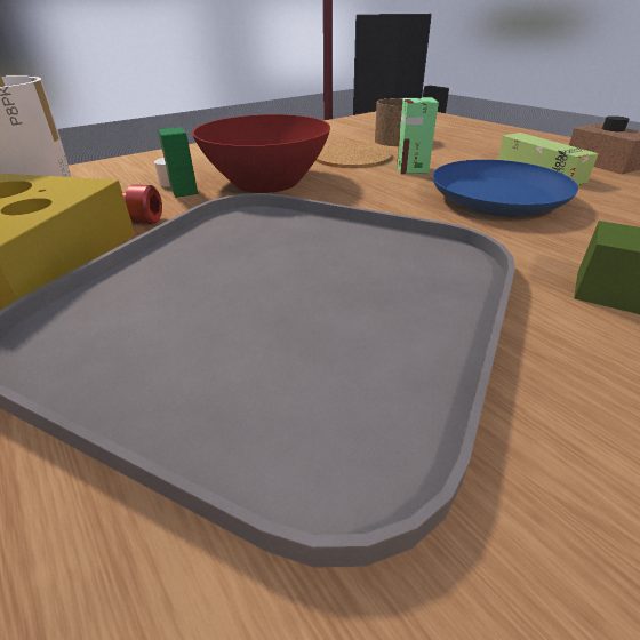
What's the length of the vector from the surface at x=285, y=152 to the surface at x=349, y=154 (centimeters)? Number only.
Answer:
16
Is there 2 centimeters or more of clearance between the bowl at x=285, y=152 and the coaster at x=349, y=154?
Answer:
yes
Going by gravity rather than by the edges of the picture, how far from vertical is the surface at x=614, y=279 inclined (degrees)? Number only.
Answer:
0
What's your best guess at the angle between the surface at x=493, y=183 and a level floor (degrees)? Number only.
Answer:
1
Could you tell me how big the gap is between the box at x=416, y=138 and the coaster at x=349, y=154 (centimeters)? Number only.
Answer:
2
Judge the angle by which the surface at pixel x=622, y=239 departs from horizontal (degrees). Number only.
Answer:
0
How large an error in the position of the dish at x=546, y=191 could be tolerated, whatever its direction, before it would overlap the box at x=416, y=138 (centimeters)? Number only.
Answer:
3
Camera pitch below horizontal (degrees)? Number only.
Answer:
37
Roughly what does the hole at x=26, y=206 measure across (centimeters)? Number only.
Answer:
3
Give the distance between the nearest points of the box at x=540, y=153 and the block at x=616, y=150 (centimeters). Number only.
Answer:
5
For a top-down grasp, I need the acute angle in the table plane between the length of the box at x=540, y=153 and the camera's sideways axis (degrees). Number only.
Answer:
65
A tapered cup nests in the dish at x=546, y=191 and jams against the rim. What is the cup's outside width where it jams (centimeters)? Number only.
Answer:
12
